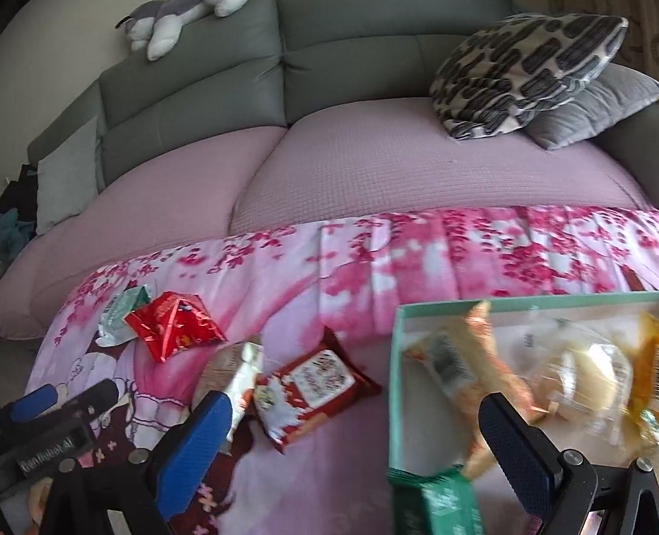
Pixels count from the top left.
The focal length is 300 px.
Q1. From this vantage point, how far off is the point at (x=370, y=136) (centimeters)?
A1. 47.6 cm

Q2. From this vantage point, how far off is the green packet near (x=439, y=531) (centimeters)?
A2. 8.3 cm

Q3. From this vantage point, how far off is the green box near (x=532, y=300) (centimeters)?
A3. 17.7 cm

